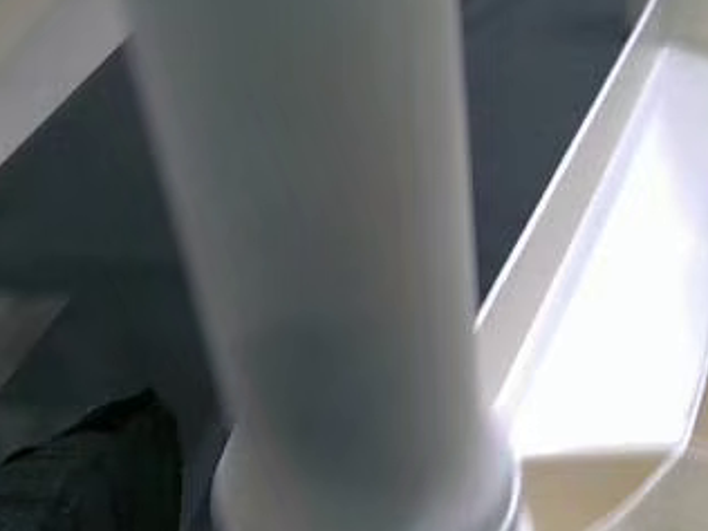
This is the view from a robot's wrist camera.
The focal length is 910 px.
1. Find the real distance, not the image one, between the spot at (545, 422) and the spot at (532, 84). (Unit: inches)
7.2 inches
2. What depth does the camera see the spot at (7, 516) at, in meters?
The spot at (7, 516) sits about 0.072 meters away.
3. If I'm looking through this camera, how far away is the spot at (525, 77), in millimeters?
Roughly 368 millimeters.
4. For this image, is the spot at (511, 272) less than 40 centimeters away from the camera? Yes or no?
yes
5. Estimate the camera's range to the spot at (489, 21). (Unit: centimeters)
I'd say 41.6 centimeters.
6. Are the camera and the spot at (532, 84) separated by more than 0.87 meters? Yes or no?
no
